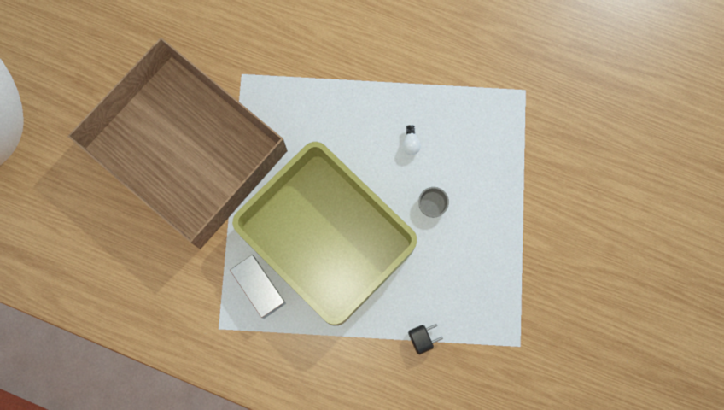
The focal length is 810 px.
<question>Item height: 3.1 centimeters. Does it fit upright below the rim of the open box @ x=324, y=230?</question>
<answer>Yes.</answer>
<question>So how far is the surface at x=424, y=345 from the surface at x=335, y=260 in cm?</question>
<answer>Approximately 17.2 centimeters.</answer>
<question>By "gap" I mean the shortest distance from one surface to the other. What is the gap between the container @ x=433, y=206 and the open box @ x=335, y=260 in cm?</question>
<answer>Approximately 3.5 centimeters.</answer>
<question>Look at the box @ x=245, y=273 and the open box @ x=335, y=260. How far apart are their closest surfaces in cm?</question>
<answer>Approximately 0.6 centimeters.</answer>
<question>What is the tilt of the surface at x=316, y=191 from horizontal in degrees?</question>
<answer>Approximately 0°.</answer>
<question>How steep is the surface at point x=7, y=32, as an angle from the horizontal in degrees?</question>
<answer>Approximately 0°.</answer>
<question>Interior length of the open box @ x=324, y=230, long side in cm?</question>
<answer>Approximately 19.2 centimeters.</answer>
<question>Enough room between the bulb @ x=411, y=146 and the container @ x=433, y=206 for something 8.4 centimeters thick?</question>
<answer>No.</answer>
